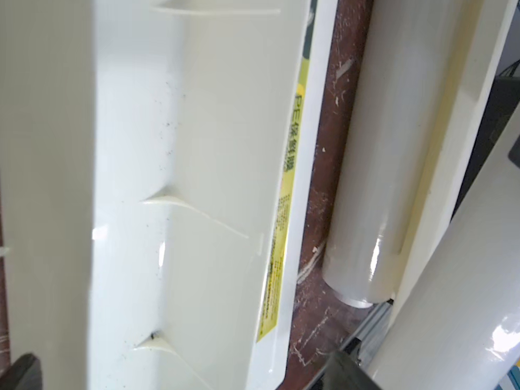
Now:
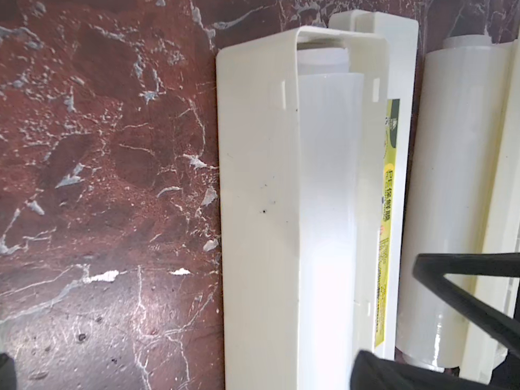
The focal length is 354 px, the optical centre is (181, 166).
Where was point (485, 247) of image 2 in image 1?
[435, 175]
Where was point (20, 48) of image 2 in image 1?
out of view
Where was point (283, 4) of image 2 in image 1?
out of view
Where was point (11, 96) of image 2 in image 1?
out of view
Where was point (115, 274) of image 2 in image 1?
out of view
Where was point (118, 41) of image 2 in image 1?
out of view
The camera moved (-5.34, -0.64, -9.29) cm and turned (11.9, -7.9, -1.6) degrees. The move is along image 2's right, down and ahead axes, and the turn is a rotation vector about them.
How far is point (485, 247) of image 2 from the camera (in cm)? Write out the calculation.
Same point in image 1: (435, 175)
Lens distortion: small
With the camera's turn undone = (435, 175) rotated by (-11.9, 7.9, 1.6) degrees = (526, 265)
Disparity in x = 526 − 485 = 41 px
Pixels from centre = 526 − 181 = 345 px
Depth = (focal length × move right − pixels from centre × move ahead) / disparity = (354 × (-5.34) − 345 × (-9.29)) / 41 = (-1890.36 − (-3205.05)) / 41 = 1314.69 / 41 = 32.1 cm
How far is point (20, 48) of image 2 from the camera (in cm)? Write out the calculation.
Same point in image 1: out of view, so can't triangulate
Depth by eye ≈ 16.1 cm
